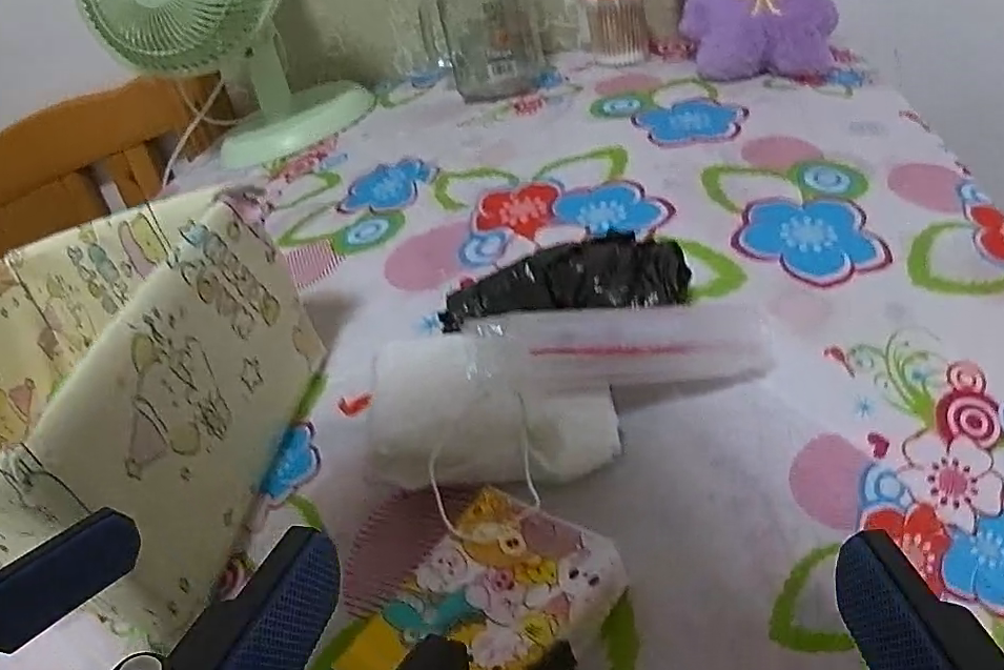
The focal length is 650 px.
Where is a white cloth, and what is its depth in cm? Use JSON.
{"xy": [442, 425], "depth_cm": 20.9}
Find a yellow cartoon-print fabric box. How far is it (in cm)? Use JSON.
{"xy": [131, 363], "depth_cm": 16.8}
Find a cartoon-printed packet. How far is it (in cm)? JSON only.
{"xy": [524, 587], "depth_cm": 17.0}
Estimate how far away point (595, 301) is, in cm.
25.9
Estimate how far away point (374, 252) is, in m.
0.368
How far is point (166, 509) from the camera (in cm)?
17.7
